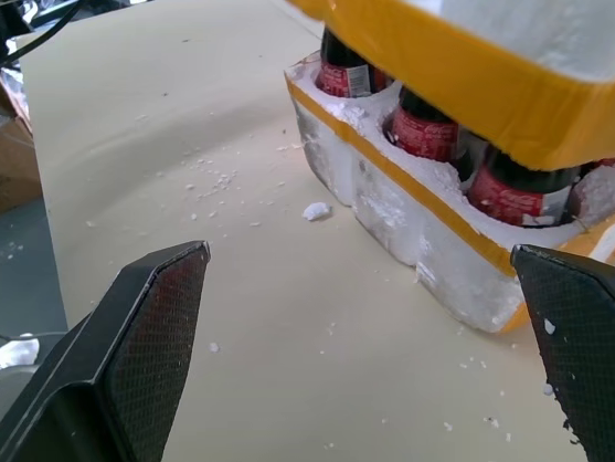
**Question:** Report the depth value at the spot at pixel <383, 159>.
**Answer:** Approximately 27.9 centimeters.

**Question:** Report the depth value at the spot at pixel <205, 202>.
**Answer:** Approximately 40.8 centimeters.

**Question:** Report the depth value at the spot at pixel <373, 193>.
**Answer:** Approximately 31.5 centimeters.

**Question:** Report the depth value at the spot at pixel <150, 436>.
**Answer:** Approximately 6.8 centimeters.

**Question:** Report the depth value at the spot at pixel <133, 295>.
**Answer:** Approximately 7.1 centimeters.

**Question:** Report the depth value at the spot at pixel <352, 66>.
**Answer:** Approximately 32.1 centimeters.

